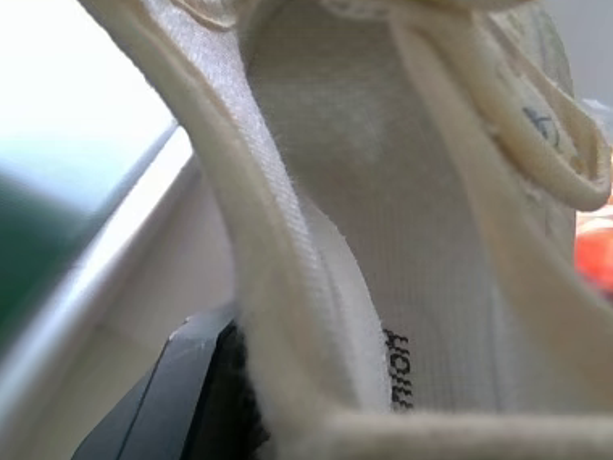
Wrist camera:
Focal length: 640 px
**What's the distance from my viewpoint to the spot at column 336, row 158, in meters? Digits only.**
0.10

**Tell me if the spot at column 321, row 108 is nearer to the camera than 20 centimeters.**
Yes.

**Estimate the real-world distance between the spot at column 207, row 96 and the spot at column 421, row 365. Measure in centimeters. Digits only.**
5

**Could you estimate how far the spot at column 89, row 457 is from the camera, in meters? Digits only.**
0.06

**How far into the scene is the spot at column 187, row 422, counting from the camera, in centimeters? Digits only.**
6

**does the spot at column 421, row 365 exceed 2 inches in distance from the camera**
Yes.

